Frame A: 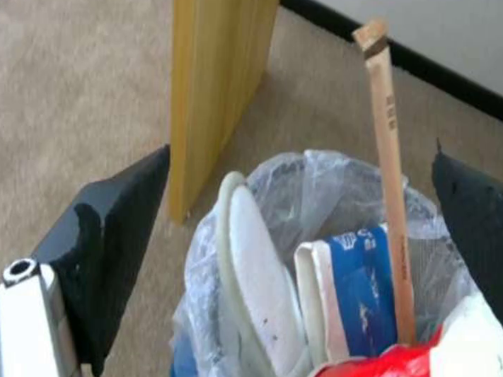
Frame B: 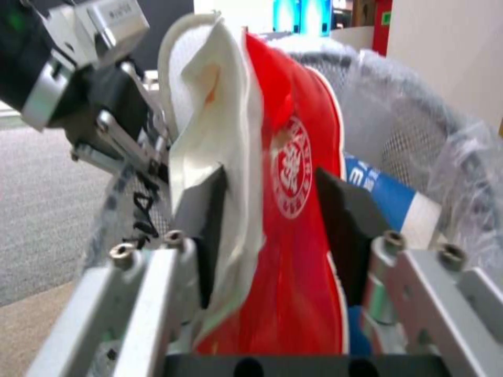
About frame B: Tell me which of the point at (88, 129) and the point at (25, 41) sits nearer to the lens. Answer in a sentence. Between the point at (88, 129) and the point at (25, 41), the one closer to the camera is the point at (25, 41).
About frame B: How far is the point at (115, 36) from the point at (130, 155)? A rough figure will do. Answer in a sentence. The straight-line distance between the point at (115, 36) and the point at (130, 155) is 68 millimetres.
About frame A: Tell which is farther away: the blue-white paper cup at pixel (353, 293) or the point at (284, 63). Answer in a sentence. As for the blue-white paper cup at pixel (353, 293) and the point at (284, 63), the farther away is the point at (284, 63).
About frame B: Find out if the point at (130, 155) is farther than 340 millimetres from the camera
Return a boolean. false
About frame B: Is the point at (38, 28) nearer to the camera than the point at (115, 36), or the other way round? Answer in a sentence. Comparing the point at (115, 36) with the point at (38, 28), the nearer to the camera is the point at (38, 28).
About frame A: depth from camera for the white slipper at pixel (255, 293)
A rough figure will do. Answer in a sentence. Seen from the camera, the white slipper at pixel (255, 293) lies at a depth of 217 millimetres.
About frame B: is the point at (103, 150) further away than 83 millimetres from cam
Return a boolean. true
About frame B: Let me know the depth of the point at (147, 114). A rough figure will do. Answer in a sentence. The point at (147, 114) appears at a camera distance of 215 millimetres.
